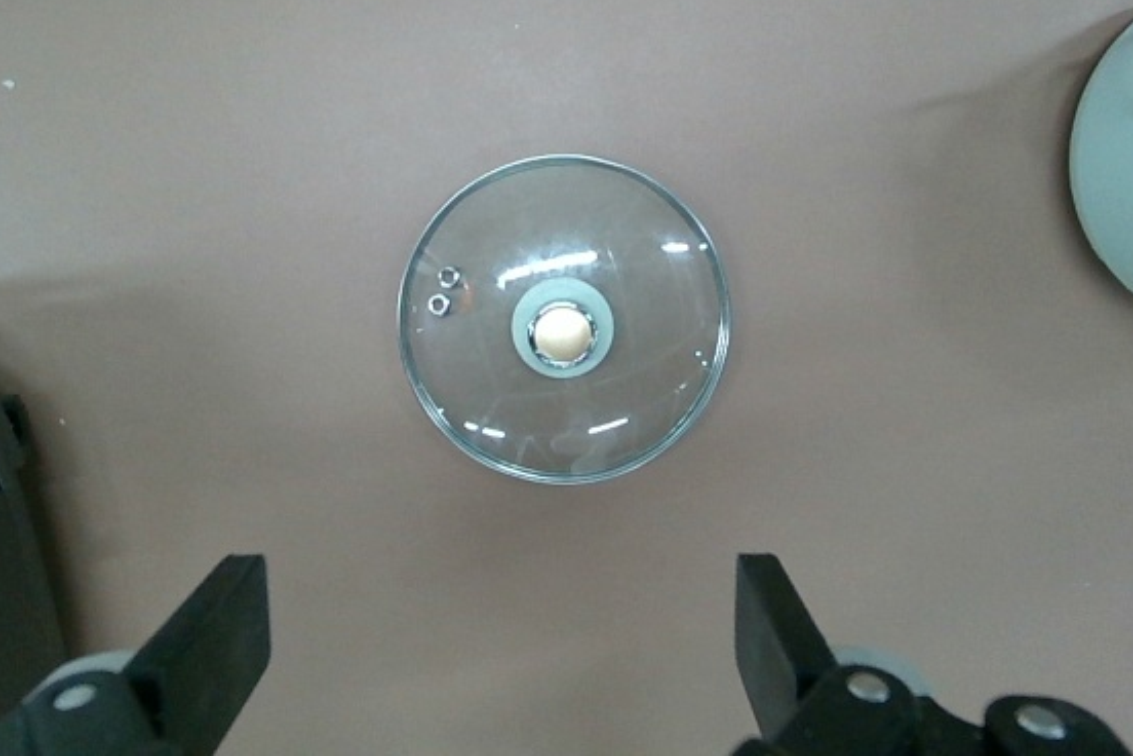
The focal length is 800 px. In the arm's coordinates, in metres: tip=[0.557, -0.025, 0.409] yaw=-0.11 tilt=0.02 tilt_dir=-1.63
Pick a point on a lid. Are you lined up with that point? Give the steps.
Lid: at (563, 305)
Where the gripper would land: (540, 302)
Gap right in the picture ≈ 0.016 m
Gap up in the picture ≈ -0.001 m
Picture right, in the arm's axes = (cos(yaw), sin(yaw)) = (cos(-0.11), sin(-0.11)) = (0.994, -0.110)
Picture up, in the arm's axes = (-sin(yaw), cos(yaw)) = (0.110, 0.994)
Move = gap right × picture right + gap up × picture up = 0.016 × (0.994, -0.110) + (-0.001) × (0.110, 0.994) = (0.016, -0.003) m
New position = tip + move = (0.557, -0.025) + (0.016, -0.003) = (0.573, -0.028) m
Distance to move = √(0.016² + (-0.003)²) = 0.016 m
Lined up (within 0.02 m)? 0.016 < 0.02, so yes
